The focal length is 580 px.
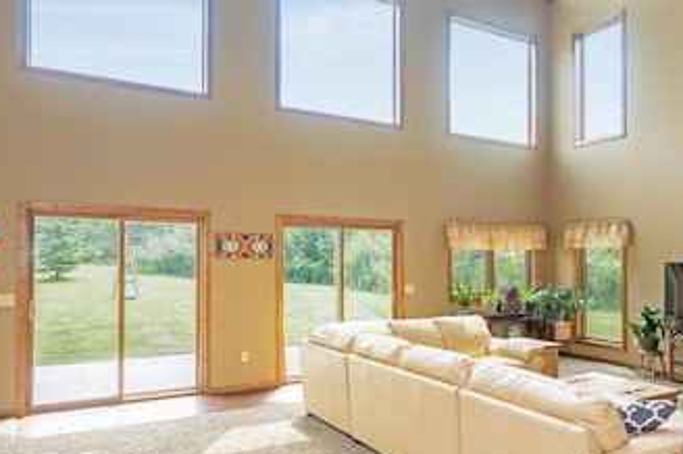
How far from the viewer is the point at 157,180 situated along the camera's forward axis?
258 inches

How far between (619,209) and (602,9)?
3.10 meters

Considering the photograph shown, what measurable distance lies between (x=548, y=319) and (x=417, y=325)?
3.32 meters

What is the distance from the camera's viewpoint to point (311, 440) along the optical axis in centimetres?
489

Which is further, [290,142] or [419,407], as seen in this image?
[290,142]

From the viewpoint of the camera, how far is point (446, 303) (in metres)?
8.52

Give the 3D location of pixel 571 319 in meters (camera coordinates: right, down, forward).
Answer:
(3.63, 1.47, 9.12)

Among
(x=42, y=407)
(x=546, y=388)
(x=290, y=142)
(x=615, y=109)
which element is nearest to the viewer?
(x=546, y=388)

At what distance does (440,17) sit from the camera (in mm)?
8760

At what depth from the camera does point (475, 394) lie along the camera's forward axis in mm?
3403

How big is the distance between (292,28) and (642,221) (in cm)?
554

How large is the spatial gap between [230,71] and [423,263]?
12.2ft

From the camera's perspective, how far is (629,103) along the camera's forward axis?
28.0 ft

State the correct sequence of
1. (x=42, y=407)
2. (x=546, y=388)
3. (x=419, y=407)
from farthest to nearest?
(x=42, y=407)
(x=419, y=407)
(x=546, y=388)

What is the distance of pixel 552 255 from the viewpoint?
379 inches

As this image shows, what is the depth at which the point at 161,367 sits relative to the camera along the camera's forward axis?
6549 millimetres

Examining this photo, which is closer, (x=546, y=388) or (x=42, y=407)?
(x=546, y=388)

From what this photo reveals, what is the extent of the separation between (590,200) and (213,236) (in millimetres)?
5819

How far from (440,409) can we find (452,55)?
21.6 ft

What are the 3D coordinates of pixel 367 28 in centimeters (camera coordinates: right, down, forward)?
(37, -279, 829)

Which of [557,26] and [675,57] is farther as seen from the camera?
[557,26]

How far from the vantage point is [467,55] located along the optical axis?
9.16m

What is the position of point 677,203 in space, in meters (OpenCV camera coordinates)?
(4.53, -0.31, 7.83)
